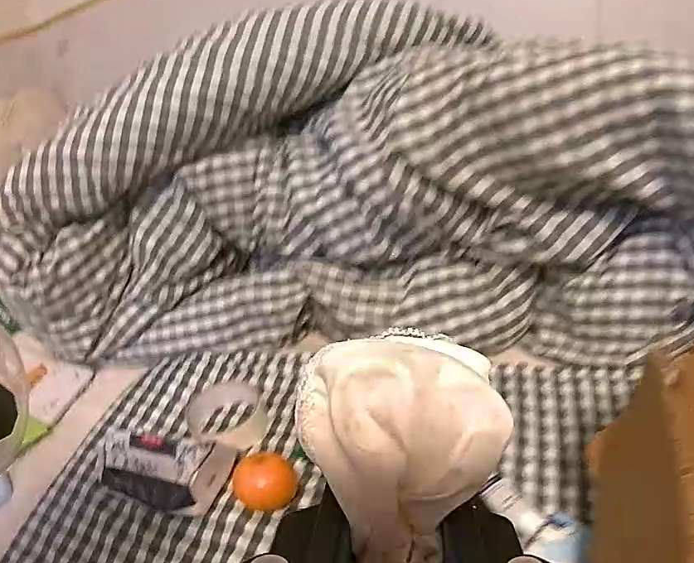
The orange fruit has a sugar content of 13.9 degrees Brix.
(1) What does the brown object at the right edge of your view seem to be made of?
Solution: Cardboard
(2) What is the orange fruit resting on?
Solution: A black and white checked cloth
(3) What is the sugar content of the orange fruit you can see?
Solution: The orange fruit's sugar content is 13.9 degrees Brix.
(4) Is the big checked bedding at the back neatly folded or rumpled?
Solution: Rumpled
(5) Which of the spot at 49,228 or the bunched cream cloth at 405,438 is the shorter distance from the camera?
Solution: The nearer one is the bunched cream cloth at 405,438.
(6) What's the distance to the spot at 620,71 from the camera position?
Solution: Depth: 34.5 cm.
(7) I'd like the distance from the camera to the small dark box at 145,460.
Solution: Roughly 41.2 cm from the viewpoint.
